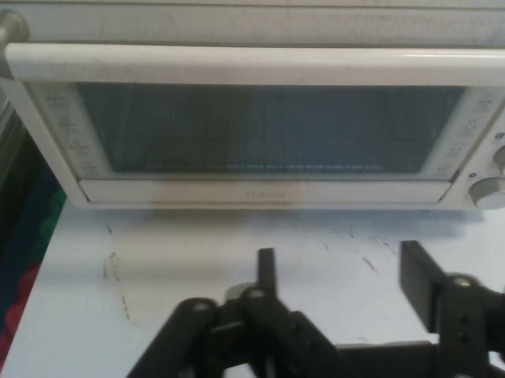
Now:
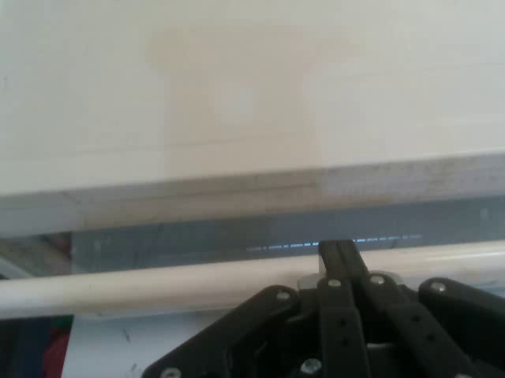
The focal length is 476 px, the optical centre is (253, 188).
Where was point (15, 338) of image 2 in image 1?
out of view
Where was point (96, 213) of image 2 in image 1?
[111, 17]
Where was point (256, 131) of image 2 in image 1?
out of view
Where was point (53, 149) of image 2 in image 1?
out of view
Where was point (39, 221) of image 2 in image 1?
[63, 21]
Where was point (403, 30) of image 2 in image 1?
out of view
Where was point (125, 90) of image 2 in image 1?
out of view
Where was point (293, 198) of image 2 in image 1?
[271, 22]
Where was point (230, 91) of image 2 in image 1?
out of view
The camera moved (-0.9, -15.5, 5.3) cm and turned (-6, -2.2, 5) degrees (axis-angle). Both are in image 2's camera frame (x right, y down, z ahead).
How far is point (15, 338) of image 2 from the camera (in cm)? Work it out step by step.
Match in image 1: out of view, so can't triangulate
Depth by eye: about 73.8 cm
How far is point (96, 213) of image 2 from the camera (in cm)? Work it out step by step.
Match in image 1: (111, 17)
Lens distortion: small
Without the rotation = (111, 17) rotated by (6, 2.2, -5) degrees = (108, -26)
Parallax in y = -26 - 213 = -239 px
Pixels from centre = -26 - 188 = -214 px
Depth = (focal length * move down - pixels from centre * move ahead) / parallax = (476 * (-15.5) - (-214) * 5.3) / (-239) = (-7378 - (-1134.2)) / (-239) = -6243.8 / (-239) = 26.1 cm
